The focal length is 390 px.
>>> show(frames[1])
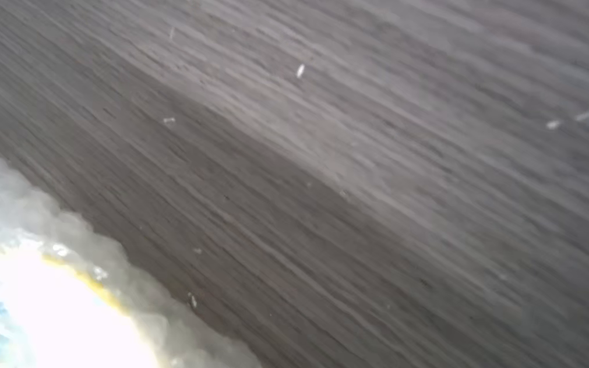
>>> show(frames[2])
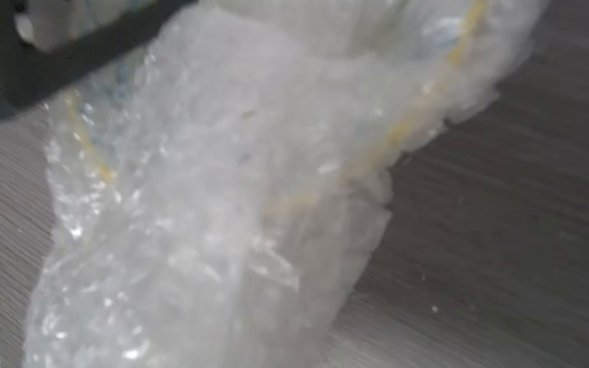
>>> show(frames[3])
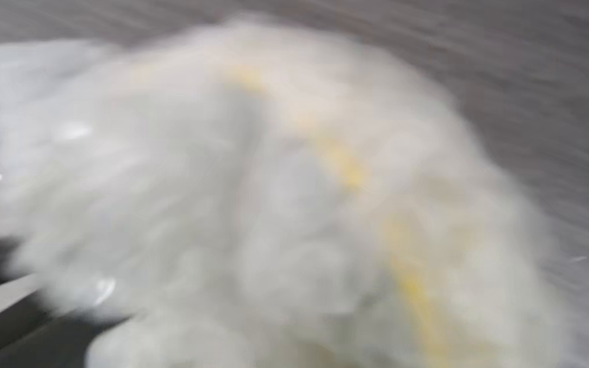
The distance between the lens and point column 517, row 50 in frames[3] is 11 centimeters.
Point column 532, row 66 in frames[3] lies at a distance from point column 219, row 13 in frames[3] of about 9 centimeters.
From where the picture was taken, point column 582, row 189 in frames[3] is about 12 centimeters away.
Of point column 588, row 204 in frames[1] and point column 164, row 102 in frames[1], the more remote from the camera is point column 164, row 102 in frames[1].
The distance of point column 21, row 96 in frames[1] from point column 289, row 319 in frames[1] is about 13 centimeters.
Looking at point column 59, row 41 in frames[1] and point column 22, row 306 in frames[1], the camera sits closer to point column 22, row 306 in frames[1].
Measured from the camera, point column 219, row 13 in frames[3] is 13 centimeters away.
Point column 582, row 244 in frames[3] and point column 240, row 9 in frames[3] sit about 12 centimeters from each other.
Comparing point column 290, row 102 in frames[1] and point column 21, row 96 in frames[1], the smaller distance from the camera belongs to point column 290, row 102 in frames[1].
